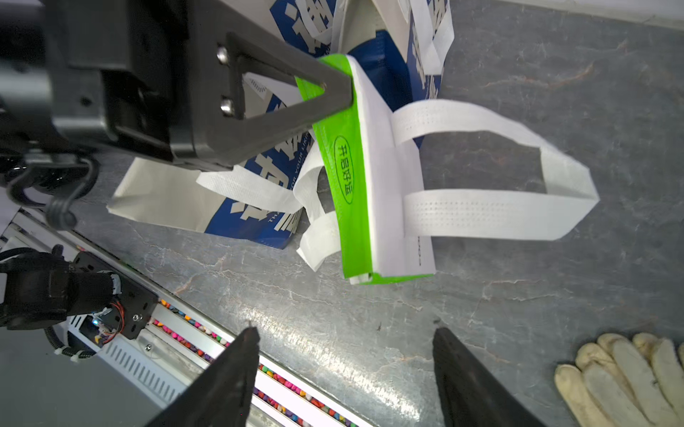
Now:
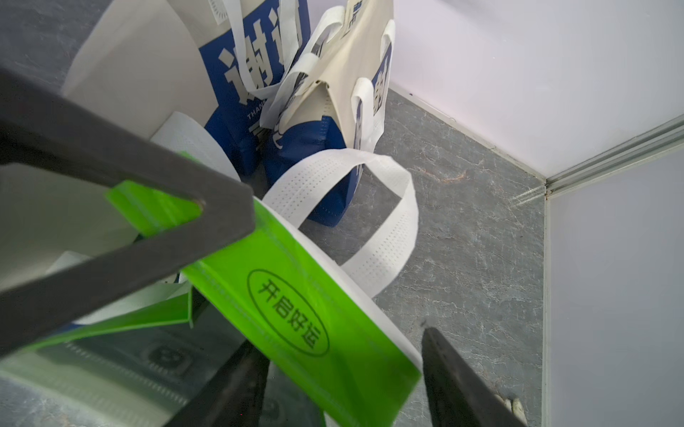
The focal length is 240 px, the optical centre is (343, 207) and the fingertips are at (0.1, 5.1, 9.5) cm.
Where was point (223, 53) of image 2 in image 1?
[287, 8]
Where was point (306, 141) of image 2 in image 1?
[367, 66]
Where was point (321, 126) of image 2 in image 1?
[377, 44]
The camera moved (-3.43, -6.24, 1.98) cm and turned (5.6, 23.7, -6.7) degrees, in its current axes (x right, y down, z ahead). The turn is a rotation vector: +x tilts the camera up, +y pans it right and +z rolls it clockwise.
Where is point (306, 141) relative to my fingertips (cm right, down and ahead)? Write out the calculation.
Same point in image 1: (367, 66)
Lens distortion: small, but non-square pixels can throw off triangulation
Depth by eye ≈ 27.1 cm
Right of the camera ≈ -4.2 cm
Down from the camera ≈ -7.0 cm
Offset = (right, down, depth) − fingertips = (-4.2, -7.0, 27.1) − (0.1, 5.1, 9.5) = (-4.3, -12.1, 17.6) cm
Would closing now pinch that exact spot? no
